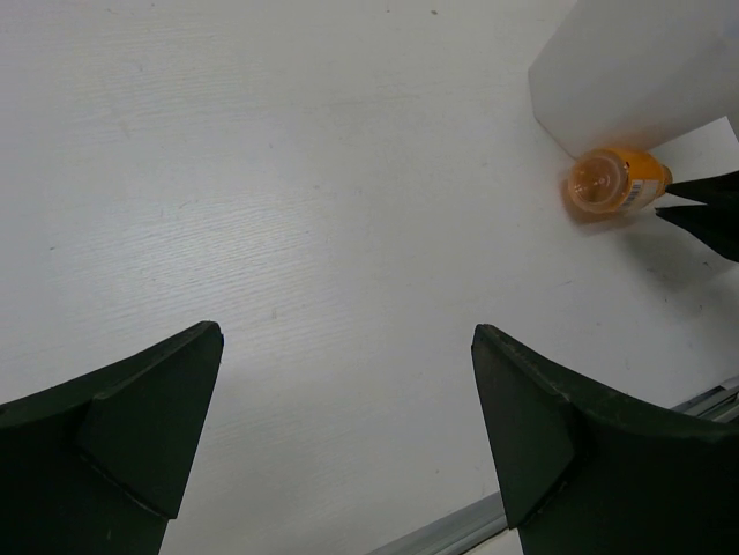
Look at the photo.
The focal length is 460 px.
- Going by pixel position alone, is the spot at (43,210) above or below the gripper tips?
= above
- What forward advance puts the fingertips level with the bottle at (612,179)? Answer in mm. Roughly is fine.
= 272
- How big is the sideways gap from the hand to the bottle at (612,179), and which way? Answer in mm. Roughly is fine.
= right: 247
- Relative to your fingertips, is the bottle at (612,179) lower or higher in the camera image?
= higher
